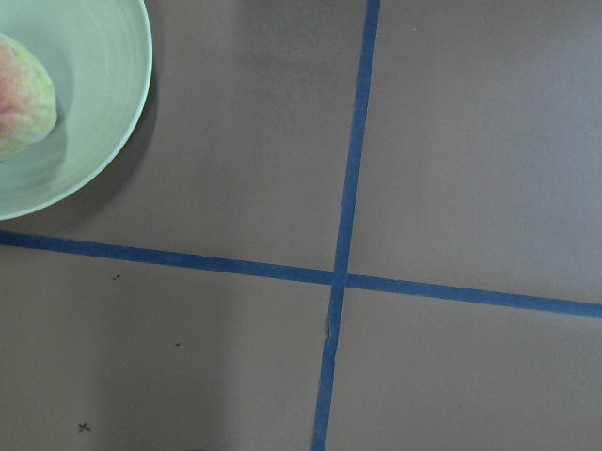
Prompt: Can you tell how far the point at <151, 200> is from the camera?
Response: 317 mm

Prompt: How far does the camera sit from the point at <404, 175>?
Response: 331 mm

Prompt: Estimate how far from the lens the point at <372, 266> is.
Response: 325 mm

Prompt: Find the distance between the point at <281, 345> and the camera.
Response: 317 mm

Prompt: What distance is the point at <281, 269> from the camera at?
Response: 320 mm

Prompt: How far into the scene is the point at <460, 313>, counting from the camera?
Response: 328 mm

